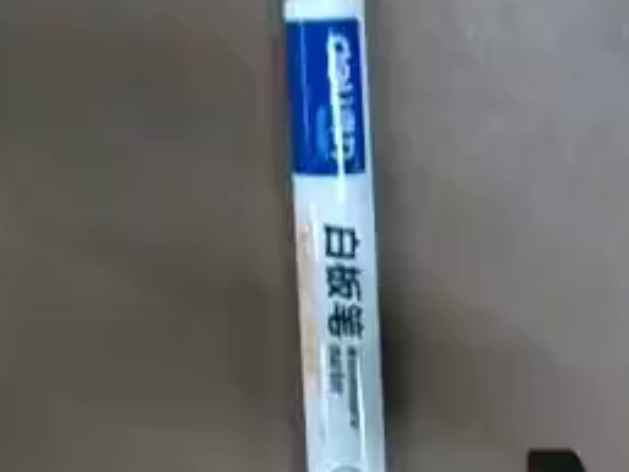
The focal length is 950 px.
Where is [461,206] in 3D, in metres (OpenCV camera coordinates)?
(0.028, -0.006, 0.183)

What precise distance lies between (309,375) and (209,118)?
5.2 centimetres

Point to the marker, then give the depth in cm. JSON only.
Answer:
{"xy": [334, 245], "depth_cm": 17.4}

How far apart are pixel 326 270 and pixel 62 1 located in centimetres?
7.1

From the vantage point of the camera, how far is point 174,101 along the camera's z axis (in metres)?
0.179

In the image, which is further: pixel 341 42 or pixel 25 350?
pixel 25 350

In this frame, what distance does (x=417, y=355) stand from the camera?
0.191 meters

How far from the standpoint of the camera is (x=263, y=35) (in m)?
0.176

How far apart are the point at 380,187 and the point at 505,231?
0.026 metres

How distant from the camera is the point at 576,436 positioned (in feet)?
0.637

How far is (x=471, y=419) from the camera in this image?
0.635ft

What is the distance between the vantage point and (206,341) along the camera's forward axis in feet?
0.625

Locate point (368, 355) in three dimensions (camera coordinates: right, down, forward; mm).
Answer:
(10, 22, 180)

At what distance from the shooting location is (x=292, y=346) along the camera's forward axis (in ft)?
0.624

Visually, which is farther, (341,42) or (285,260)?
(285,260)

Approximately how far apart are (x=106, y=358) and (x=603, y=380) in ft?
0.323

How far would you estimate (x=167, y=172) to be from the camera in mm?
183
